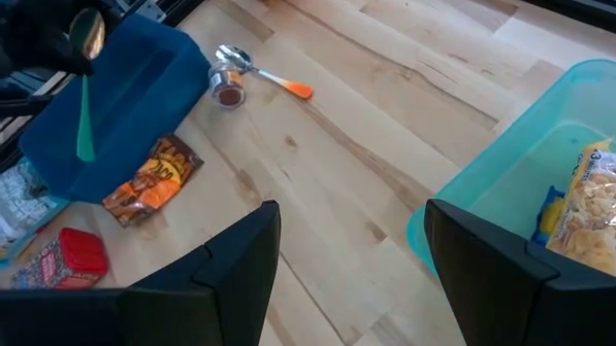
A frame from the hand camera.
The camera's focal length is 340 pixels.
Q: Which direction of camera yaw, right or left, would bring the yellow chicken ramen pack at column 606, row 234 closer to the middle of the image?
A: Right
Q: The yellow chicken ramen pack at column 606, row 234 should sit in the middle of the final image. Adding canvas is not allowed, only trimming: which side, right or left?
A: Left
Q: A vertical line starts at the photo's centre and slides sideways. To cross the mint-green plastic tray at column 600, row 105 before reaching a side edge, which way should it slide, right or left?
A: Right
